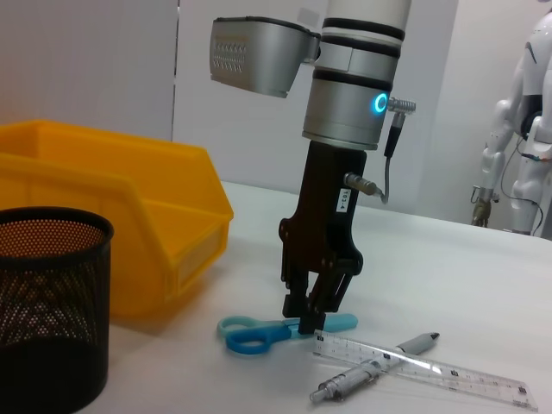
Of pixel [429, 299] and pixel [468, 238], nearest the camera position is pixel [429, 299].
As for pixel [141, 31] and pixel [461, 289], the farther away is pixel [141, 31].
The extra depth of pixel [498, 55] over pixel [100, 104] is 167.0 cm.
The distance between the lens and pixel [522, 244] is 71.7 cm.
